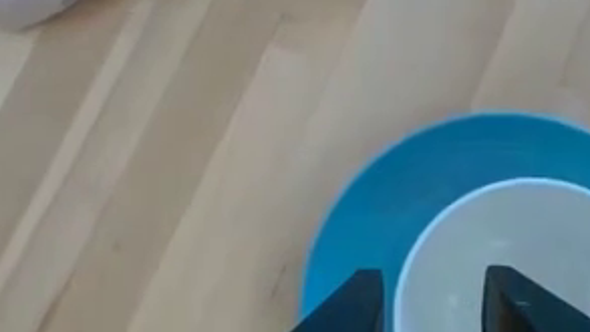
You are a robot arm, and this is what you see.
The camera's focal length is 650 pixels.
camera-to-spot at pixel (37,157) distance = 45 centimeters.
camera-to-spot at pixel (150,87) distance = 45 centimeters.
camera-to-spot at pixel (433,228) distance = 35 centimeters.
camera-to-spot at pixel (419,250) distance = 35 centimeters.
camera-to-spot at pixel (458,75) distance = 44 centimeters.
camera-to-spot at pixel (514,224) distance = 38 centimeters.
